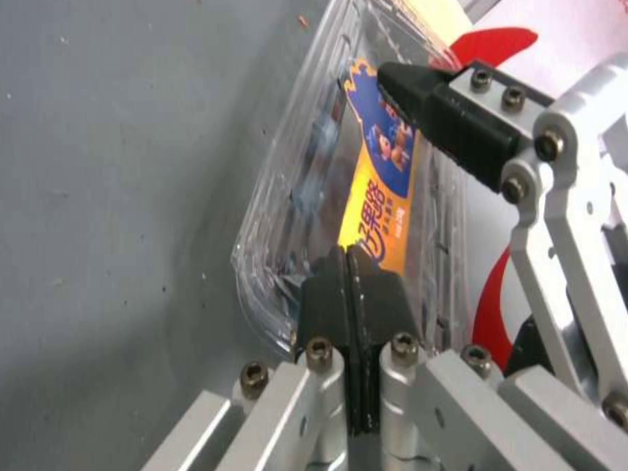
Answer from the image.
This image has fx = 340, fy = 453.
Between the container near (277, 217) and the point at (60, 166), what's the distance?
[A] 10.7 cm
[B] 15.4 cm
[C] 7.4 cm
[C] 7.4 cm
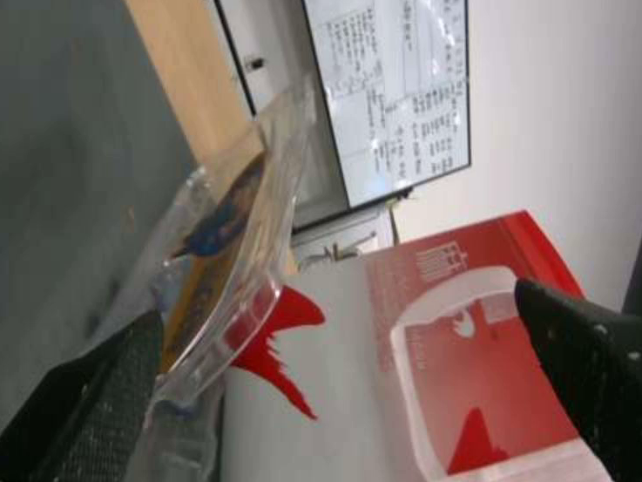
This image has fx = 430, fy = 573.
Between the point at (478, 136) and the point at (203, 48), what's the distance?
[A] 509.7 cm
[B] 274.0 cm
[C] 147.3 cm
[B] 274.0 cm
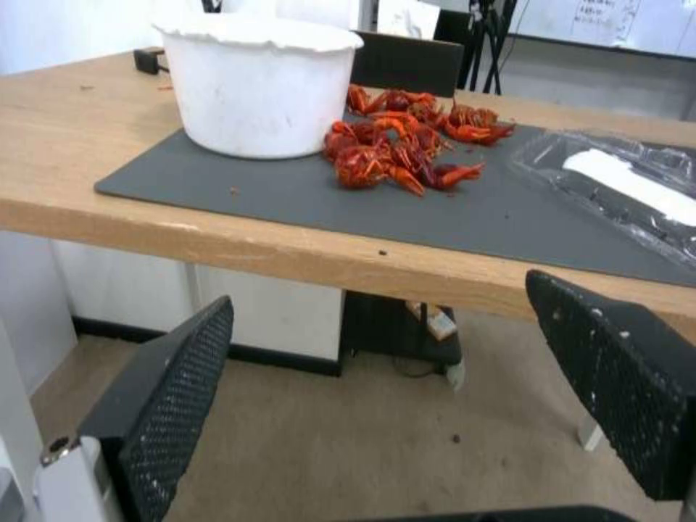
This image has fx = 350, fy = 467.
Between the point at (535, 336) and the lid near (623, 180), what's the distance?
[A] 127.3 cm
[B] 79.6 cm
[A] 127.3 cm
